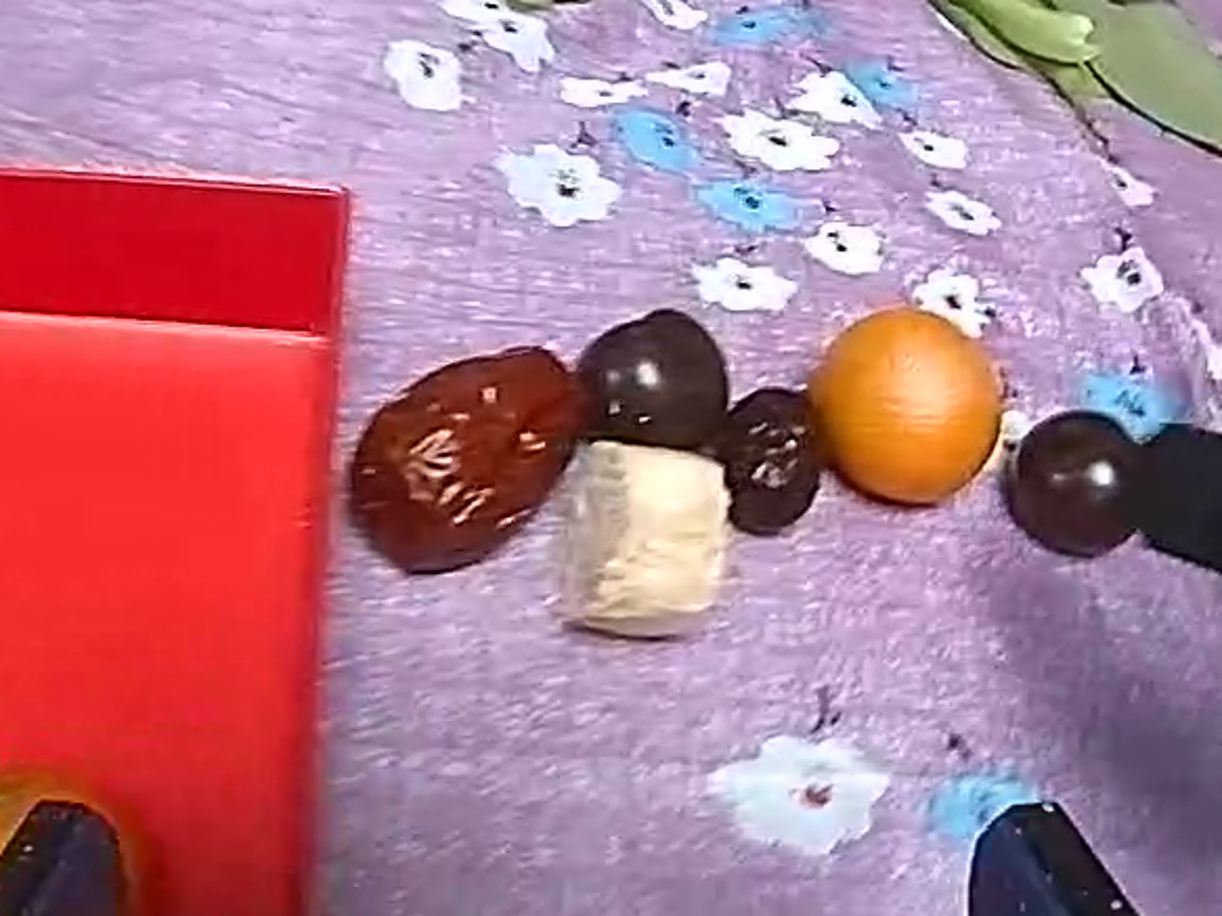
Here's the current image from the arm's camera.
Operator: If I push the dark round fruit at pixel (x=1072, y=487) from its right side, will it move away from the centre or toward the centre of the photo?
Robot: toward the centre
Operator: If this photo were flipped vertically, top to bottom, would the pale chunk at pixel (x=646, y=539) be on the right or left side of the dark round fruit at pixel (x=1072, y=487)?
Robot: left
